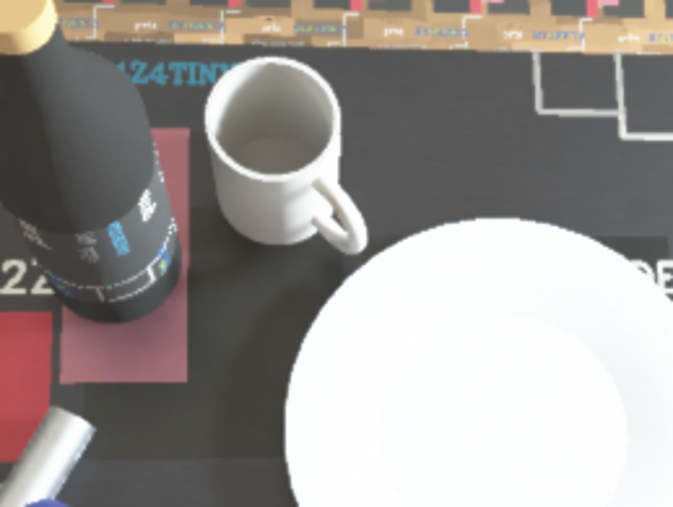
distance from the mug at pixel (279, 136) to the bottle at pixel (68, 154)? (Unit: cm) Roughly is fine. Roughly 25 centimeters in a straight line.
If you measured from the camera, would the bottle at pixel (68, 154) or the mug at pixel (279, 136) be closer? Pretty sure it's the bottle.
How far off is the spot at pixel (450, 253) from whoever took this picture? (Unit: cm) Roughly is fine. It's roughly 82 centimeters from the lens.
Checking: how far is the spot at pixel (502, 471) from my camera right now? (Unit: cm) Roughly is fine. Around 79 centimeters.
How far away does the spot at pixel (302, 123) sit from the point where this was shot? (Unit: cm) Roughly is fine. About 83 centimeters.
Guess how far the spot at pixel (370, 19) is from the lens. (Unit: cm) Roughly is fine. The camera is 194 centimeters from the spot at pixel (370, 19).
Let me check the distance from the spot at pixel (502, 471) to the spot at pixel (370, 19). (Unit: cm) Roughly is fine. Somewhere around 123 centimeters.
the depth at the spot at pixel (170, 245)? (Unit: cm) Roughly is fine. I'd say 77 centimeters.
